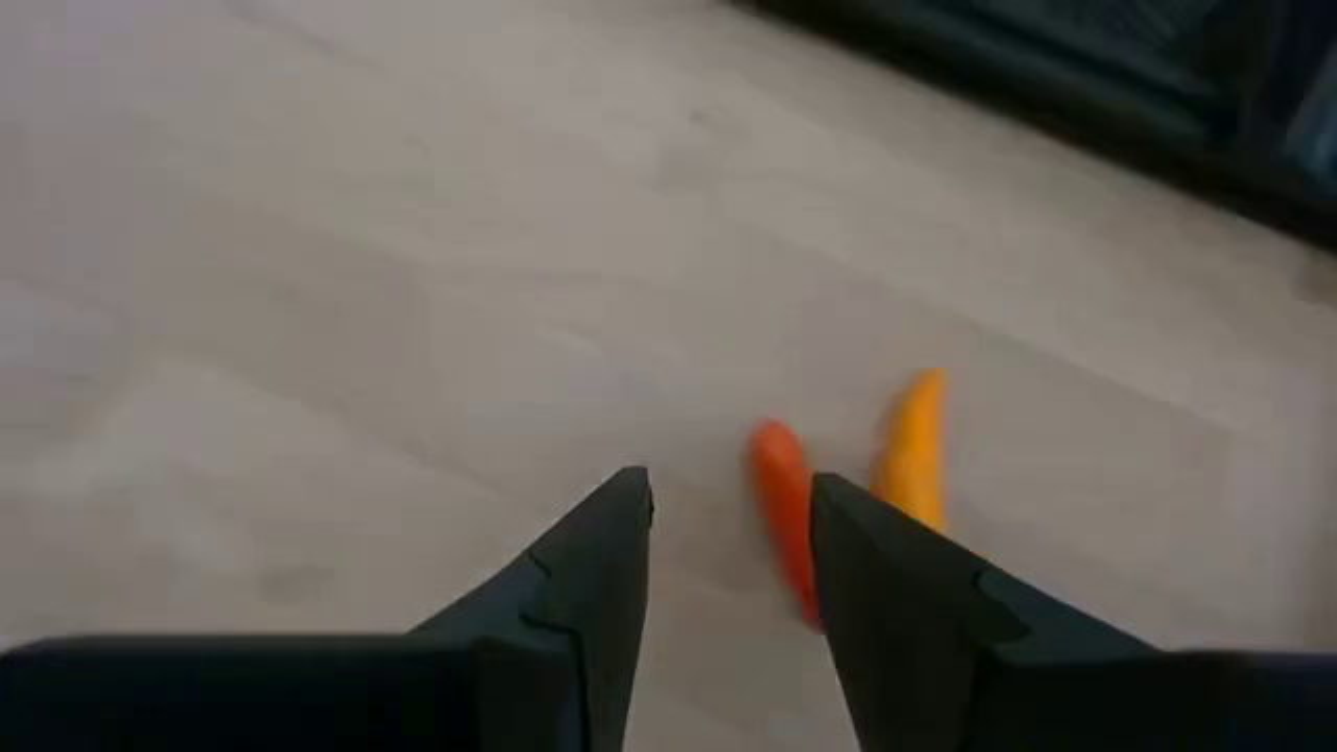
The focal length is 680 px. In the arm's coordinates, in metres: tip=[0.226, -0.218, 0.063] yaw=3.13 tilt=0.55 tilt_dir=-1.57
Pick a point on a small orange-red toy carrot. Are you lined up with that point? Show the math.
Small orange-red toy carrot: pixel (782, 473)
Going straight down, the gripper lands at: (716, 501)
Offset right in the image ≈ 0.017 m
Offset up in the image ≈ 0.007 m
Image right, in the arm's axes = (cos(yaw), sin(yaw)) = (cos(3.13), sin(3.13)) = (-1.000, 0.012)
Image up, in the arm's axes = (-sin(yaw), cos(yaw)) = (-0.012, -1.000)
Move = offset right × image right + offset up × image up = 0.017 × (-1.000, 0.012) + 0.007 × (-0.012, -1.000) = (-0.017, -0.007) m
Goal = tip + move = (0.226, -0.218) + (-0.017, -0.007) = (0.209, -0.225) m
Length of the move = √((-0.017)² + (-0.007)²) = 0.018 m
Lined up (within 0.02 m)? 0.018 < 0.02, so yes
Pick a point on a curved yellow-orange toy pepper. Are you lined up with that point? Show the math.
Curved yellow-orange toy pepper: pixel (907, 473)
Going straight down, the gripper lands at: (716, 501)
Offset right in the image ≈ 0.048 m
Offset up in the image ≈ 0.008 m
Image right, in the arm's axes = (cos(yaw), sin(yaw)) = (cos(3.13), sin(3.13)) = (-1.000, 0.012)
Image up, in the arm's axes = (-sin(yaw), cos(yaw)) = (-0.012, -1.000)
Move = offset right × image right + offset up × image up = 0.048 × (-1.000, 0.012) + 0.008 × (-0.012, -1.000) = (-0.048, -0.007) m
Goal = tip + move = (0.226, -0.218) + (-0.048, -0.007) = (0.178, -0.225) m
Length of the move = √((-0.048)² + (-0.007)²) = 0.049 m
Lined up (within 0.02 m)? 0.049 ≥ 0.02, so no
